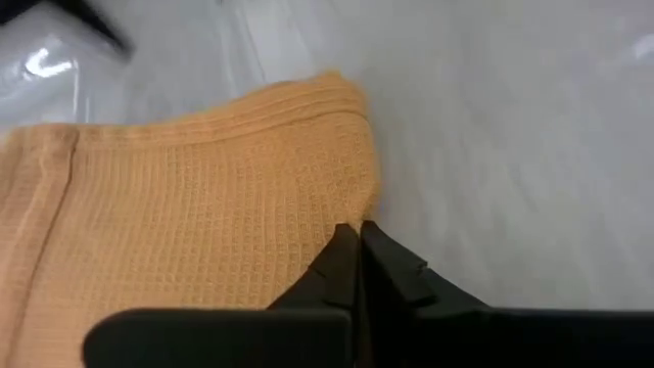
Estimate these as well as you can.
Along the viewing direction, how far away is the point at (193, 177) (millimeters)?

139

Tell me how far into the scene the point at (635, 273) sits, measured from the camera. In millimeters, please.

82

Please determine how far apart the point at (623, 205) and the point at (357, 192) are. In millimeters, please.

75

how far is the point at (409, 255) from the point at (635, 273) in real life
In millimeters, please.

57

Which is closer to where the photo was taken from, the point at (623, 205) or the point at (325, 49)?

point at (623, 205)

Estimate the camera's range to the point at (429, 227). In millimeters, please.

102

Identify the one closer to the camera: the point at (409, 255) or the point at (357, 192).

point at (409, 255)

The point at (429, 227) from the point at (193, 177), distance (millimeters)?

97

